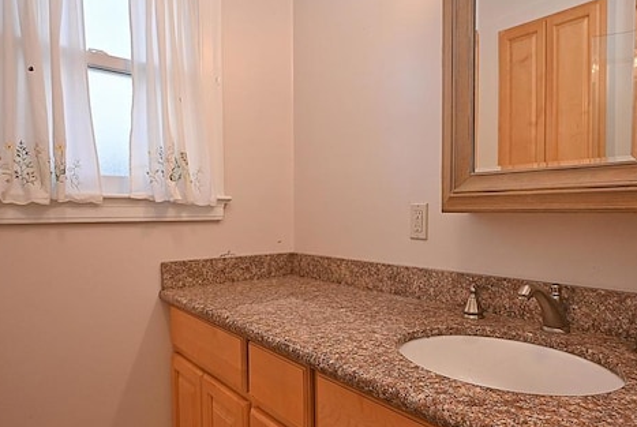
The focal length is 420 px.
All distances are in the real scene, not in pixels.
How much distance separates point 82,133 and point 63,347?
0.74 metres

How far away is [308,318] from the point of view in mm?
1161

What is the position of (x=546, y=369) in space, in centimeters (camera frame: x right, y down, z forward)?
(52, 35, 90)

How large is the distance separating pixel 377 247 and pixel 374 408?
848 mm

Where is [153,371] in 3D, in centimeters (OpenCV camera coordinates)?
(-64, 62, 167)

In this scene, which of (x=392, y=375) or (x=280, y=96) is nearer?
(x=392, y=375)

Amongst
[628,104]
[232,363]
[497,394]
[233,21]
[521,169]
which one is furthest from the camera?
[233,21]

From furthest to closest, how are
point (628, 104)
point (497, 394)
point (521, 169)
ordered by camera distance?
point (521, 169) > point (628, 104) > point (497, 394)

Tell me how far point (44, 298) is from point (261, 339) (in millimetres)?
879

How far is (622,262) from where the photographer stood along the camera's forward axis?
0.92m

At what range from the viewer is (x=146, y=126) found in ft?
5.27

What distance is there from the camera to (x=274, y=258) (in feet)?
6.37

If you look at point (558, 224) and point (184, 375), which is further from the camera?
point (184, 375)

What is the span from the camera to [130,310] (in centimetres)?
162

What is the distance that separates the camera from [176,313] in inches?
63.8

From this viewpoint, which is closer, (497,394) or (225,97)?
(497,394)

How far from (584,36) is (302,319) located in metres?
0.99

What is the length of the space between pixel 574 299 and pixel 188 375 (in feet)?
4.20

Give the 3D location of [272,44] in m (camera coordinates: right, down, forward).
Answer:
(-0.20, -0.76, 1.95)

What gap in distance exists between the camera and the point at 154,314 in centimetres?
167

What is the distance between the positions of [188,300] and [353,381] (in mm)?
873

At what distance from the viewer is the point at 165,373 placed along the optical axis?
5.56ft

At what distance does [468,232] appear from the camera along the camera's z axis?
4.11 ft
